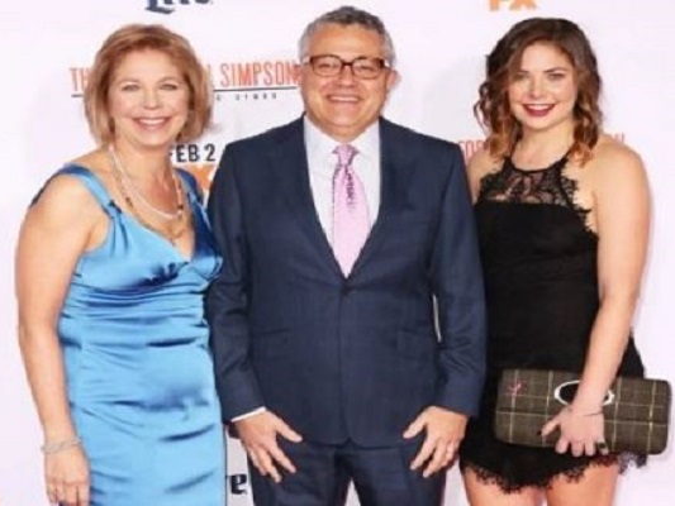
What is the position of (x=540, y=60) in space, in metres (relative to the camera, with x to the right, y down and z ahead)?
(0.43, -0.41, 2.18)

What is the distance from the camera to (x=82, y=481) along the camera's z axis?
6.70 ft

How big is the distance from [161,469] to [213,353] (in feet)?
0.86

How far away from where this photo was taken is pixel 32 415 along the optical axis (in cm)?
287

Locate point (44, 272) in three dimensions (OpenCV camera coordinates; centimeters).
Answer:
(-56, 4, 196)

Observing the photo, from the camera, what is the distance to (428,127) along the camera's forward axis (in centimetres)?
286

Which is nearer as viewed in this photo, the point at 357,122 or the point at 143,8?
the point at 357,122

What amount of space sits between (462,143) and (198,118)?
0.92 meters

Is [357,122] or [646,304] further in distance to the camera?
[646,304]

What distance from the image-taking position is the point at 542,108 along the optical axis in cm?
219

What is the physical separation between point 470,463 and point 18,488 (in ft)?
4.51

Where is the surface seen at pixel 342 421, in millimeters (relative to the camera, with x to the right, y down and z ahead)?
(11, 357, 2160)

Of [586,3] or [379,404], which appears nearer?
[379,404]

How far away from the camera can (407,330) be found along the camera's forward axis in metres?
2.17

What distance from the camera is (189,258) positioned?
6.93 ft

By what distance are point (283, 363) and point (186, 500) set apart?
13.8 inches

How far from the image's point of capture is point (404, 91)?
2.83 metres

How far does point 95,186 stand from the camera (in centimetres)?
199

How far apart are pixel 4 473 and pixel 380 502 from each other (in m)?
1.25

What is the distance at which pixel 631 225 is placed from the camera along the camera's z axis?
2095 millimetres

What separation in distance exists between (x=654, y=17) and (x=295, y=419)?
5.14 ft
